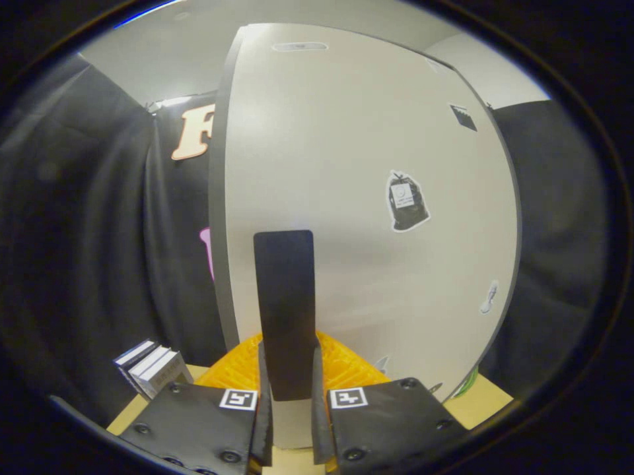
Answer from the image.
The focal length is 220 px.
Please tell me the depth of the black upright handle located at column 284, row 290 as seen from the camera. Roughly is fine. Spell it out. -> eleven centimetres
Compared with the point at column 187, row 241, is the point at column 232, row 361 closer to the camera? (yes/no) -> yes
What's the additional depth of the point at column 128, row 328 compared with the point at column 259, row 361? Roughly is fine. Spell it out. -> forty-four centimetres
